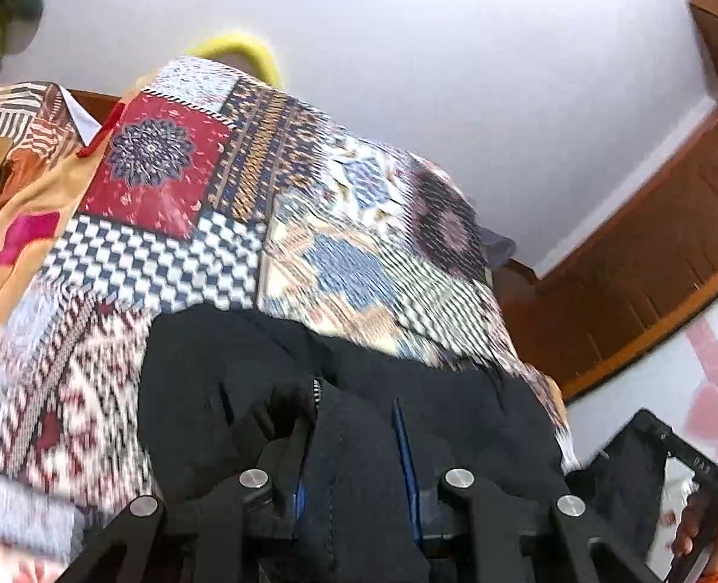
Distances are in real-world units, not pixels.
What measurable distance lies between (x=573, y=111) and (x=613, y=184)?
692mm

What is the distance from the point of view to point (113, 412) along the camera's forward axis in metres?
0.22

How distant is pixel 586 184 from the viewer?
1.76m

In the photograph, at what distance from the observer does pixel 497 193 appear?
1.77 metres

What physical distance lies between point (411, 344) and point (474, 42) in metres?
1.29

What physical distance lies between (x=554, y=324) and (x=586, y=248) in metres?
0.53

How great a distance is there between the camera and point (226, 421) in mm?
253

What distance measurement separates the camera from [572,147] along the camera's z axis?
155.3 cm

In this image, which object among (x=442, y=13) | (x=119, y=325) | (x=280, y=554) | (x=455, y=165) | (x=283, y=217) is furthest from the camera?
(x=455, y=165)

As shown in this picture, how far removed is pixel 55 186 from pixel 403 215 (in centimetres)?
57.4

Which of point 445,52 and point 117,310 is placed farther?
point 445,52

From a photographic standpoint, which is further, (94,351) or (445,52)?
(445,52)

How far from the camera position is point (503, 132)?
147.4 cm

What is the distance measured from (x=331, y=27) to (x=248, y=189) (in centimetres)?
97.7

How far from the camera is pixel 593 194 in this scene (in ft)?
6.00

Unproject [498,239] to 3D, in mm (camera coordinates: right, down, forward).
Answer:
(673, -257, 1686)

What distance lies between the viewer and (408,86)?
1266 millimetres

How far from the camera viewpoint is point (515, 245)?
5.647 feet

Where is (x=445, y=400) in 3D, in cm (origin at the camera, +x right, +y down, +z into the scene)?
(9.6, 12.0, 38.8)

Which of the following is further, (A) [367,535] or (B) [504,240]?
(B) [504,240]

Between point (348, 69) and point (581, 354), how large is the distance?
1869mm

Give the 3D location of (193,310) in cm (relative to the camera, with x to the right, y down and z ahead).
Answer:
(-14.0, 1.5, 29.1)

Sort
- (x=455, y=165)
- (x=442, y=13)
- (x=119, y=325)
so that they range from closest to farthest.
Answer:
(x=119, y=325)
(x=442, y=13)
(x=455, y=165)
